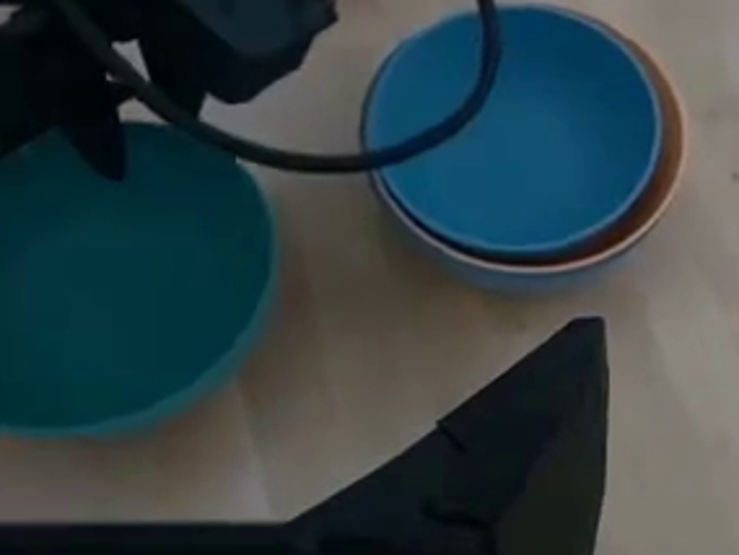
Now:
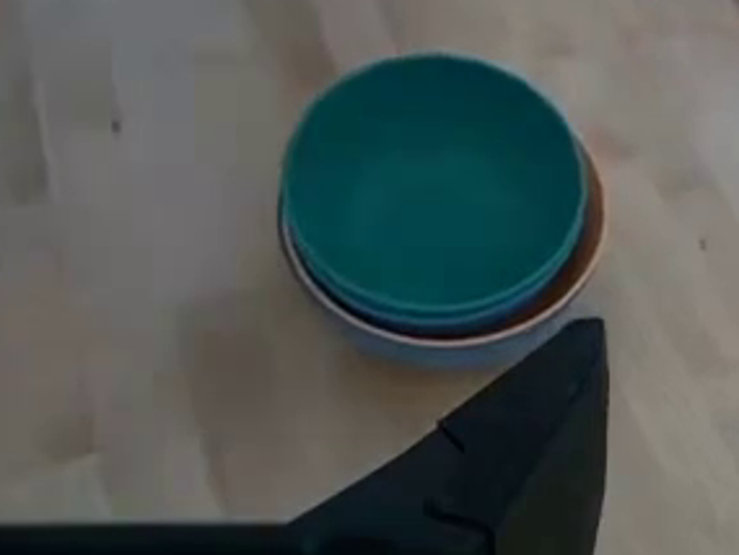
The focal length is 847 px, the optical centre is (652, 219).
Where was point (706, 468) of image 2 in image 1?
[727, 398]
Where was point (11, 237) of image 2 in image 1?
hidden
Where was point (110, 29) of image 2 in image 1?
out of view
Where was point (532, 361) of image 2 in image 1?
on the gripper
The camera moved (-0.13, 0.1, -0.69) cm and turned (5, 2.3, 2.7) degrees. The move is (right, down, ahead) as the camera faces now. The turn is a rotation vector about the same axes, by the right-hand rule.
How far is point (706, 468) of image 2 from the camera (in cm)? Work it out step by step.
In image 1: (727, 398)
Lens distortion: small
With the camera's turn undone = (727, 398) rotated by (-5, -2.3, -2.7) degrees = (704, 473)
Shift in y = 473 − 468 = 5 px, too small to triangulate
Depth by eye ≈ 47.9 cm
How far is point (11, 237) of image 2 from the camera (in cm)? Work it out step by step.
In image 1: hidden, so can't triangulate
Depth by eye ≈ 45.3 cm
